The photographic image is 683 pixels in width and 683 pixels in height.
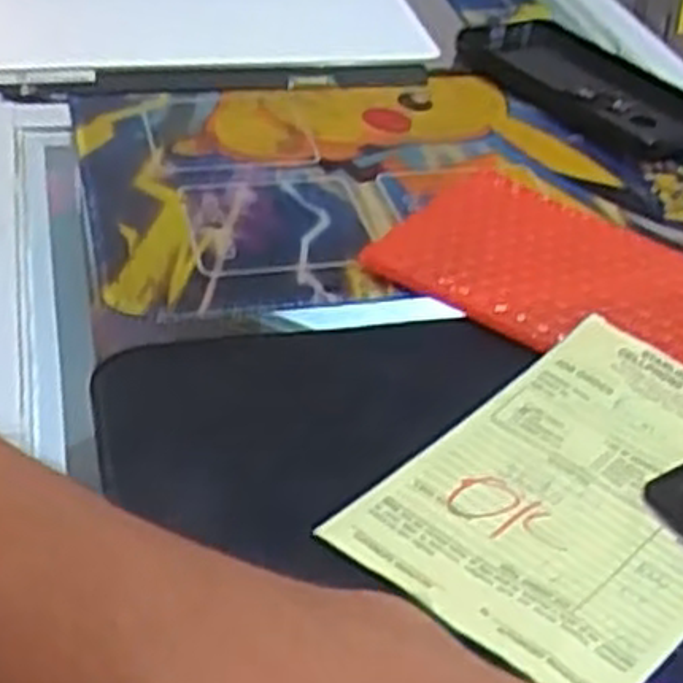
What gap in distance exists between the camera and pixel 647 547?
0.353 meters

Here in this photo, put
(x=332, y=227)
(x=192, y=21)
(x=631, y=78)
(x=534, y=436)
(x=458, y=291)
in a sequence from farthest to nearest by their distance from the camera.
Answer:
(x=192, y=21) → (x=631, y=78) → (x=332, y=227) → (x=458, y=291) → (x=534, y=436)

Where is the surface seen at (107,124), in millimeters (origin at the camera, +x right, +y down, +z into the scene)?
(-113, -105, 565)

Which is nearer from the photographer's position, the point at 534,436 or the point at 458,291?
the point at 534,436

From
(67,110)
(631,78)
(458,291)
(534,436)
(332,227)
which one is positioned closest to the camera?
(534,436)

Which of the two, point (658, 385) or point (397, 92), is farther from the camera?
point (397, 92)

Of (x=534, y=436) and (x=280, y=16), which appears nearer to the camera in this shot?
(x=534, y=436)

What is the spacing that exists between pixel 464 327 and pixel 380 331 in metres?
0.033

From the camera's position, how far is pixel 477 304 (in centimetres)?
44.8

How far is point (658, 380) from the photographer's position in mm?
411

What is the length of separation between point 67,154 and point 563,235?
0.787 feet

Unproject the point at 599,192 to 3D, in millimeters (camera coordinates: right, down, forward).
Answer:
(123, -70, 543)

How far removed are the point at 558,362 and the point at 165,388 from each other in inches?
5.67

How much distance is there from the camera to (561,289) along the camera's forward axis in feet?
1.486

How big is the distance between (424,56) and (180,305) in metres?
0.279

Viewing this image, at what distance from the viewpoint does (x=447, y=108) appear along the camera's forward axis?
61.2 centimetres

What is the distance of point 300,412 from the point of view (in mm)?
418

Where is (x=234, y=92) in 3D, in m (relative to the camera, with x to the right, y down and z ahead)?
(-0.056, -0.130, 0.611)

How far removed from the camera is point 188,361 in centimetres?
42.6

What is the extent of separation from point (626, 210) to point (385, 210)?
0.117 m

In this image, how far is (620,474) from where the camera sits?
0.379 metres

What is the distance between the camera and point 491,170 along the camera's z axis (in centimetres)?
53.8

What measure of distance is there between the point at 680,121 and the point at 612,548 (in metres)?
0.328
